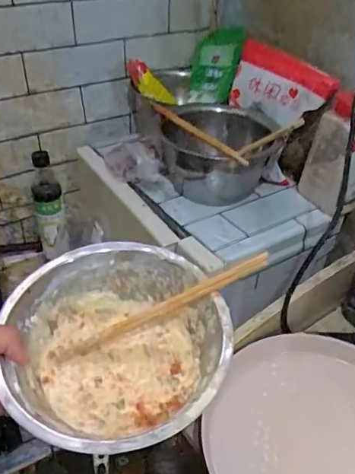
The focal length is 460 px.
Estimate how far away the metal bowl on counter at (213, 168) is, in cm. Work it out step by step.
Opposite edges: (161, 146), (283, 146)
Real size ≈ 21.2 cm
Size in the image = 283 − 161 = 122 px
Depth = focal length × real size / size in the image = 460 × 21.2 / 122 = 79.9 cm
